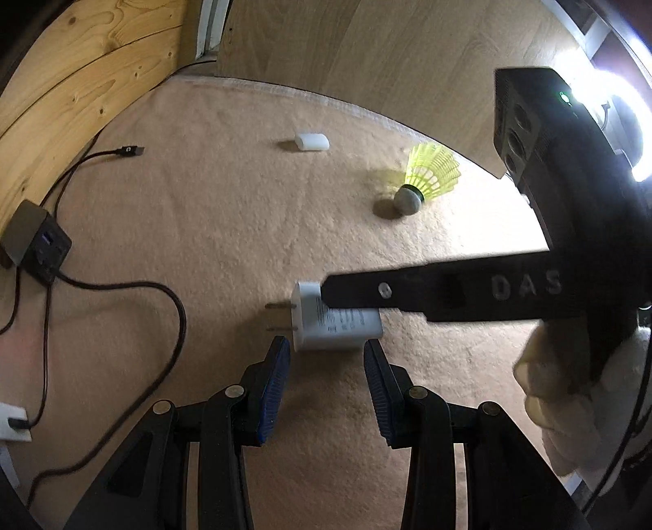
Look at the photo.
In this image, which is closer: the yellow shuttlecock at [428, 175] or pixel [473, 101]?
The yellow shuttlecock at [428, 175].
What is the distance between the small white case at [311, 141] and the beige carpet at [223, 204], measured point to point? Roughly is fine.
approx 5 inches
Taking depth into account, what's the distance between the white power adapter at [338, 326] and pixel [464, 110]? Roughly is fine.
Roughly 17 inches.
